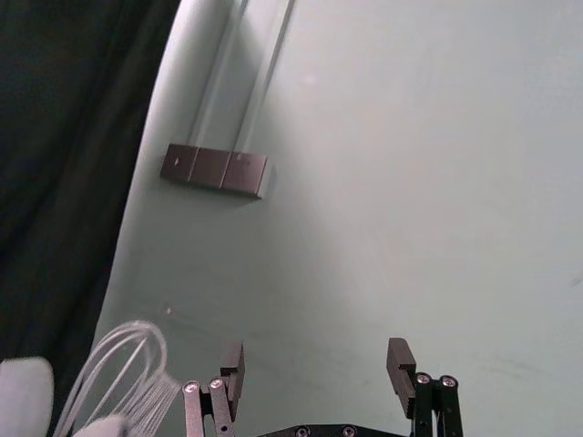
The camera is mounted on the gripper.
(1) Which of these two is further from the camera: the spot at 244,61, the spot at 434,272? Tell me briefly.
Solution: The spot at 244,61 is more distant.
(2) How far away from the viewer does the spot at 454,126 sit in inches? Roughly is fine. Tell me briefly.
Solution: I'd say 27 inches.
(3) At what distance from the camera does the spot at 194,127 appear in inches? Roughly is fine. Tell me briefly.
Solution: Approximately 35 inches.
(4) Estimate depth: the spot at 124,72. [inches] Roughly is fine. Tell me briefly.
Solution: It's 33 inches away.
